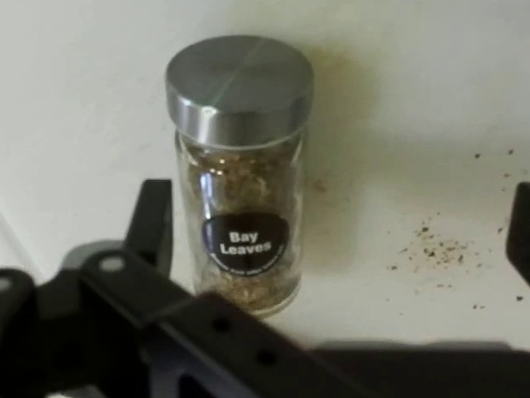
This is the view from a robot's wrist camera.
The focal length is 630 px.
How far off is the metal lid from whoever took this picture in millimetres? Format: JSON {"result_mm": 188}
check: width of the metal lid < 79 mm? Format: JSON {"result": true}
